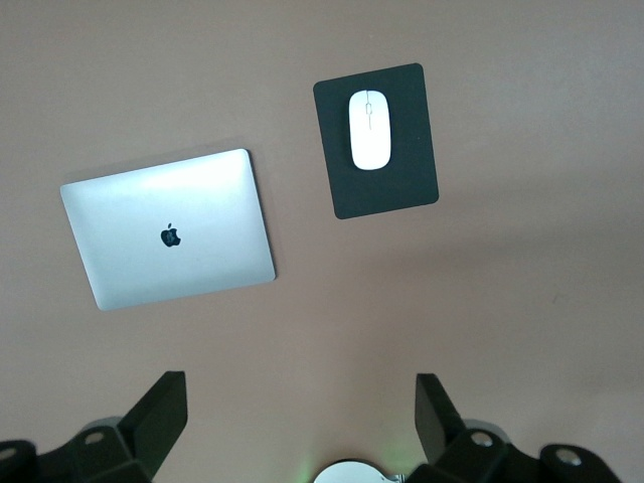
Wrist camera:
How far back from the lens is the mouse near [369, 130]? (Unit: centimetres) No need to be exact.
56 cm
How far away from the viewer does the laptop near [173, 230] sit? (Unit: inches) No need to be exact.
24 in
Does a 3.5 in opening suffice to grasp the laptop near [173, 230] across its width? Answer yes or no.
no
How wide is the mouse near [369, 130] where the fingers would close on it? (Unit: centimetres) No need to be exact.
6 cm
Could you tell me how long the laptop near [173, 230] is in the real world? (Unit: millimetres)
305 mm
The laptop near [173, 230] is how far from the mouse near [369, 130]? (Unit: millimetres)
343 mm
